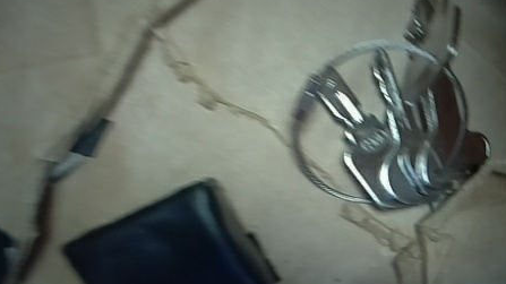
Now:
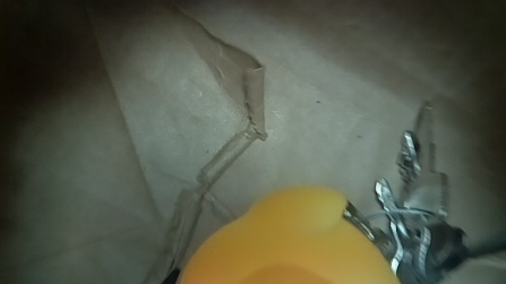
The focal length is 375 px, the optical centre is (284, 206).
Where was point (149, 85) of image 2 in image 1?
out of view
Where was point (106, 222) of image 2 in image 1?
[39, 47]
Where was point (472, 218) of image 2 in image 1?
[500, 127]
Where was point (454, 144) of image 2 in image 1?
[479, 20]
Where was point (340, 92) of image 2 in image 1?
out of view
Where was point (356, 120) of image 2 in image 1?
out of view
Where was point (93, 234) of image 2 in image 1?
[21, 60]
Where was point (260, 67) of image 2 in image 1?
out of view
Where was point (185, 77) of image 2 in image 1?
out of view
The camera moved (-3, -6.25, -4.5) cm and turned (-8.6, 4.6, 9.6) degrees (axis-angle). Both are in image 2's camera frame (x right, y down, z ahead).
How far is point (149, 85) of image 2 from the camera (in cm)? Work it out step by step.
Same point in image 1: out of view, so can't triangulate
Estimated depth ≈ 14.3 cm
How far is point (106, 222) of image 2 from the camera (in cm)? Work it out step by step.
Same point in image 1: (39, 47)
Lens distortion: too large to triangulate
Estimated depth ≈ 15.1 cm
